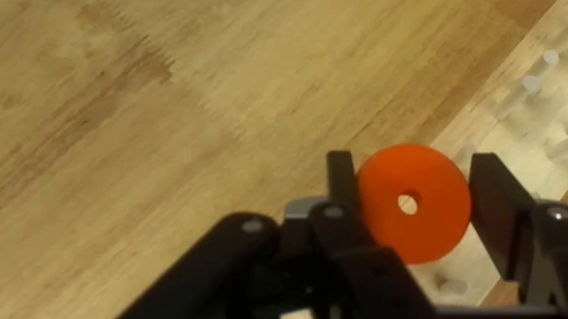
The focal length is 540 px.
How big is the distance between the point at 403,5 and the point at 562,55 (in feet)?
0.250

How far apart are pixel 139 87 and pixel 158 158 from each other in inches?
1.42

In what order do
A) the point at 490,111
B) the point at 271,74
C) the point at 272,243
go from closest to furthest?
the point at 272,243
the point at 490,111
the point at 271,74

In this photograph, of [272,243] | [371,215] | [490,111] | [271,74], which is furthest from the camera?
[271,74]

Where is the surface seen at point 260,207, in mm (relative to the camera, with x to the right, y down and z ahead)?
(-10, 20, 235)

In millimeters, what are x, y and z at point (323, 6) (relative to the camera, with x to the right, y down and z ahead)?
(19, -75, 261)

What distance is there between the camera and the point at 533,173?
221mm

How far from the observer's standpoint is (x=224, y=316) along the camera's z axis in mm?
101

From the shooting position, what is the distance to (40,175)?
243 mm

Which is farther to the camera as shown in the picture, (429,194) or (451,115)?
(451,115)

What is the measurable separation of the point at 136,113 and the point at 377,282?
0.181 m

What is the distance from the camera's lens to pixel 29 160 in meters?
0.246

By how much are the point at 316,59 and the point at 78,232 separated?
0.423ft

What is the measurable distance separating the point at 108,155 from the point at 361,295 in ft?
0.590

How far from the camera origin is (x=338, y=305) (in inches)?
4.09

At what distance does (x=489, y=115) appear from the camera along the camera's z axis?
229 millimetres

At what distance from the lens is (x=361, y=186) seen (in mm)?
170

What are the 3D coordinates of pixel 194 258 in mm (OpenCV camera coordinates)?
(-18, 19, 110)

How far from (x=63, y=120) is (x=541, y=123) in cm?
21.1

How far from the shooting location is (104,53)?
10.19 inches

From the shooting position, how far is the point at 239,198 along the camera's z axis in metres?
0.237

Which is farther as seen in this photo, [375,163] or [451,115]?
[451,115]

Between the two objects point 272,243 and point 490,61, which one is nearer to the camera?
point 272,243
